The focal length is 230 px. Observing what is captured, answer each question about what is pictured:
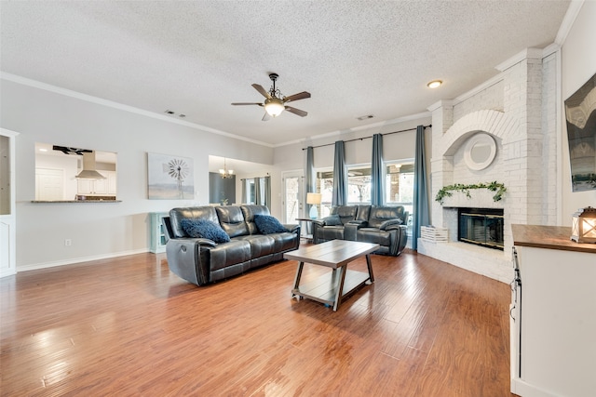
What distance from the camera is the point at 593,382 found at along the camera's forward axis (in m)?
1.17

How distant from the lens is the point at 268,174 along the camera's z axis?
848 centimetres

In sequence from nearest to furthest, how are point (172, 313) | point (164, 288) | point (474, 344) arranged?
point (474, 344)
point (172, 313)
point (164, 288)

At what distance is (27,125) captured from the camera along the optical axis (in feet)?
12.0

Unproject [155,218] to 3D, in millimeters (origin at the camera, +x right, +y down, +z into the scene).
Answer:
(-2973, 409, 4875)

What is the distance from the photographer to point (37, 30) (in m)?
2.54

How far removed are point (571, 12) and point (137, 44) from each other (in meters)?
4.63

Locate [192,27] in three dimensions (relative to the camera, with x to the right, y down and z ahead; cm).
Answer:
(-114, -185, 251)

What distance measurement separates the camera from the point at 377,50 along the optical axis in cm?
290

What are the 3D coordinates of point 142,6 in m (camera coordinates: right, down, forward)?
(-1.50, -1.85, 2.23)

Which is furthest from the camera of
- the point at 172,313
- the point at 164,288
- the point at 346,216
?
the point at 346,216

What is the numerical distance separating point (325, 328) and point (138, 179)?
477cm

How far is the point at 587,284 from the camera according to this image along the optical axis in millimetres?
1170

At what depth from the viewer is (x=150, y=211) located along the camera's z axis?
16.4 feet

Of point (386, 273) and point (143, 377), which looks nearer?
point (143, 377)

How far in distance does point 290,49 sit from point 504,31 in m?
2.41

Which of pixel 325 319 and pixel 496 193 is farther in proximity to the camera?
pixel 496 193

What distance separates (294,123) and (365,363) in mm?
5123

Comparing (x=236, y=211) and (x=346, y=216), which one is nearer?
(x=236, y=211)

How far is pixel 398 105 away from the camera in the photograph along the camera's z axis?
4664mm

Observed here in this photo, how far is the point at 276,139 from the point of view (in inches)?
289

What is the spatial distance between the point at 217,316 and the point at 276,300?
2.11 feet

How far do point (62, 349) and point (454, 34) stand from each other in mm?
4743
